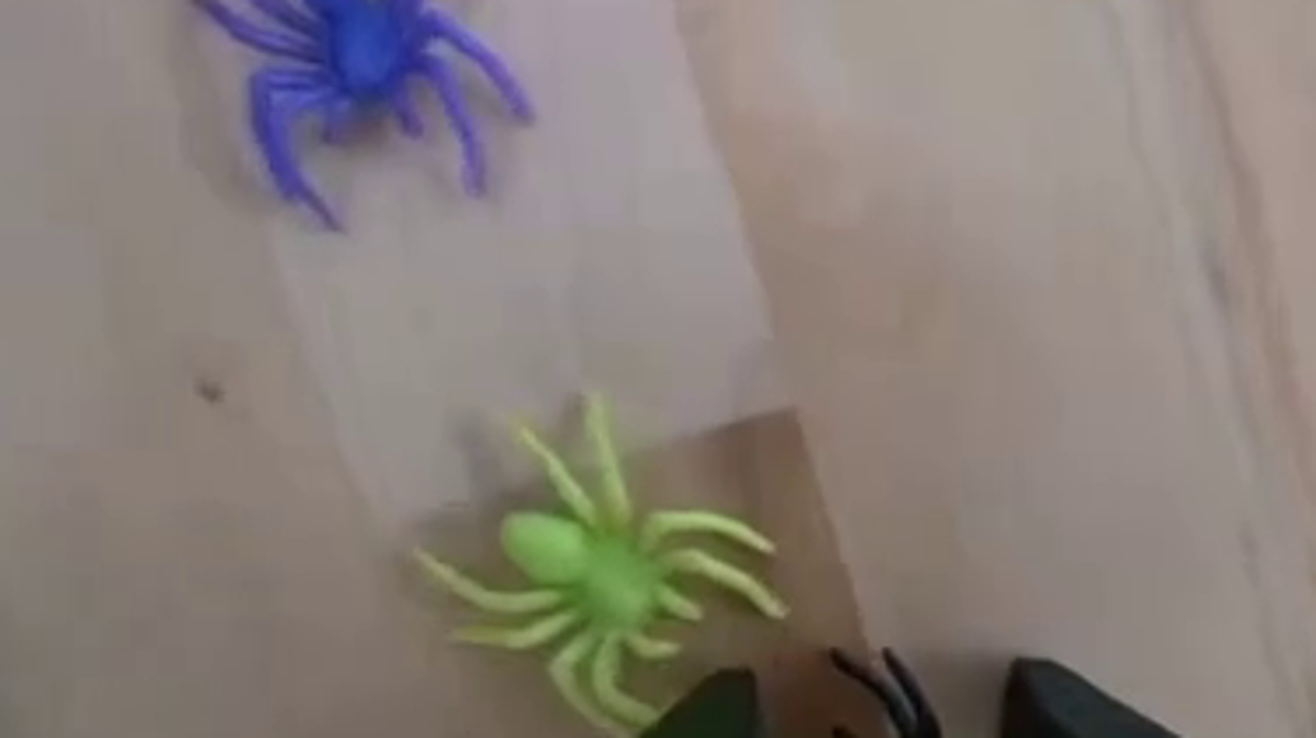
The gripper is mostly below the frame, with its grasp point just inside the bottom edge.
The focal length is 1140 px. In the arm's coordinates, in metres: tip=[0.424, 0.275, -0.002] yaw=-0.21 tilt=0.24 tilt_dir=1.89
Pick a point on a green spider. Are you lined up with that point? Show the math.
Green spider: at (586, 571)
Going straight down, the gripper lands at: (908, 711)
Error right in the image: about -0.030 m
Error up in the image: about 0.013 m
Image right, in the arm's axes = (cos(yaw), sin(yaw)) = (cos(-0.21), sin(-0.21)) = (0.978, -0.208)
Image up, in the arm's axes = (-sin(yaw), cos(yaw)) = (0.208, 0.978)
Move = error right * image right + error up * image up = -0.030 * (0.978, -0.208) + 0.013 * (0.208, 0.978) = (-0.027, 0.019) m
Goal = tip + move = (0.424, 0.275) + (-0.027, 0.019) = (0.397, 0.294) m
Length of the move = sqrt((-0.027)^2 + 0.019^2) = 0.033 m
Lined up (within 0.02 m)? 0.033 >= 0.02, so no
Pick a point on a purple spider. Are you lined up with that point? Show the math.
Purple spider: at (344, 19)
Going straight down, the gripper lands at: (908, 711)
Error right in the image: about -0.051 m
Error up in the image: about 0.064 m
Image right, in the arm's axes = (cos(yaw), sin(yaw)) = (cos(-0.21), sin(-0.21)) = (0.978, -0.208)
Image up, in the arm's axes = (-sin(yaw), cos(yaw)) = (0.208, 0.978)
Move = error right * image right + error up * image up = -0.051 * (0.978, -0.208) + 0.064 * (0.208, 0.978) = (-0.037, 0.073) m
Goal = tip + move = (0.424, 0.275) + (-0.037, 0.073) = (0.387, 0.348) m
Length of the move = sqrt((-0.037)^2 + 0.073^2) = 0.082 m
Lined up (within 0.02 m)? 0.082 >= 0.02, so no
